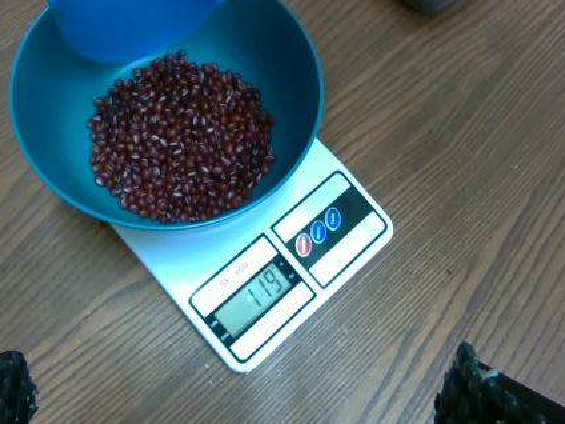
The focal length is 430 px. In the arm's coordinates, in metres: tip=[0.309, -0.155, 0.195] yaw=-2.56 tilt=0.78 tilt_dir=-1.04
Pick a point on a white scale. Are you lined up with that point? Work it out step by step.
White scale: pixel (249, 271)
Where the gripper would land if lowered vertically: (226, 370)
Gap right in the picture ~ 0.014 m
Gap up in the picture ~ 0.063 m
Picture right, in the arm's axes = (cos(yaw), sin(yaw)) = (cos(-2.56), sin(-2.56)) = (-0.836, -0.549)
Picture up, in the arm's axes = (-sin(yaw), cos(yaw)) = (0.549, -0.836)
Move = gap right * picture right + gap up * picture up = 0.014 * (-0.836, -0.549) + 0.063 * (0.549, -0.836) = (0.023, -0.060) m
Target = tip + move = (0.309, -0.155) + (0.023, -0.060) = (0.332, -0.215) m
Length of the move = sqrt(0.023**2 + (-0.060)**2) = 0.064 m
Lined up (within 0.02 m)? 0.064 >= 0.02, so no
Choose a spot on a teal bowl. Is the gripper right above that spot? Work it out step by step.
Teal bowl: pixel (252, 40)
Where the gripper would land if lowered vertically: (226, 370)
Gap right in the picture ~ 0.012 m
Gap up in the picture ~ 0.205 m
Picture right, in the arm's axes = (cos(yaw), sin(yaw)) = (cos(-2.56), sin(-2.56)) = (-0.836, -0.549)
Picture up, in the arm's axes = (-sin(yaw), cos(yaw)) = (0.549, -0.836)
Move = gap right * picture right + gap up * picture up = 0.012 * (-0.836, -0.549) + 0.205 * (0.549, -0.836) = (0.103, -0.178) m
Target = tip + move = (0.309, -0.155) + (0.103, -0.178) = (0.412, -0.333) m
Length of the move = sqrt(0.103**2 + (-0.178)**2) = 0.206 m
Lined up (within 0.02 m)? 0.206 >= 0.02, so no
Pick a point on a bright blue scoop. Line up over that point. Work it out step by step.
Bright blue scoop: pixel (123, 20)
Where the gripper would land if lowered vertically: (226, 370)
Gap right in the picture ~ -0.072 m
Gap up in the picture ~ 0.211 m
Picture right, in the arm's axes = (cos(yaw), sin(yaw)) = (cos(-2.56), sin(-2.56)) = (-0.836, -0.549)
Picture up, in the arm's axes = (-sin(yaw), cos(yaw)) = (0.549, -0.836)
Move = gap right * picture right + gap up * picture up = -0.072 * (-0.836, -0.549) + 0.211 * (0.549, -0.836) = (0.176, -0.137) m
Target = tip + move = (0.309, -0.155) + (0.176, -0.137) = (0.485, -0.292) m
Length of the move = sqrt(0.176**2 + (-0.137)**2) = 0.223 m
Lined up before the move (within 0.02 m)? 0.223 >= 0.02, so no
